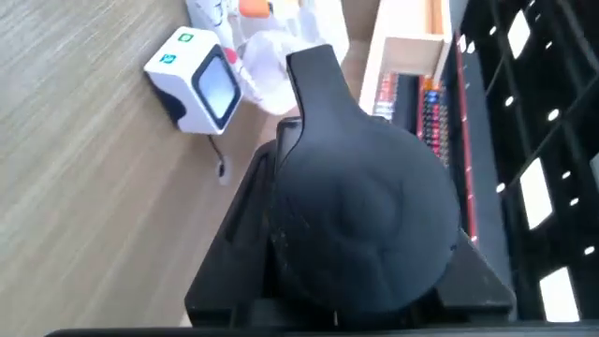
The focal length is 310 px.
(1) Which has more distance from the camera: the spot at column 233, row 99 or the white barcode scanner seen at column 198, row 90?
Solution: The spot at column 233, row 99.
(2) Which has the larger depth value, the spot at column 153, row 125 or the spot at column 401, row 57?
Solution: The spot at column 401, row 57.
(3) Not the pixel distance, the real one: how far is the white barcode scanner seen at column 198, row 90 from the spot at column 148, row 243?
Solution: Roughly 8.5 inches.
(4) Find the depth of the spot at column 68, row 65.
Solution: Roughly 10.3 inches.
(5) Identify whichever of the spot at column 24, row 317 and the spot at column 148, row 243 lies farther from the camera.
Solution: The spot at column 148, row 243.
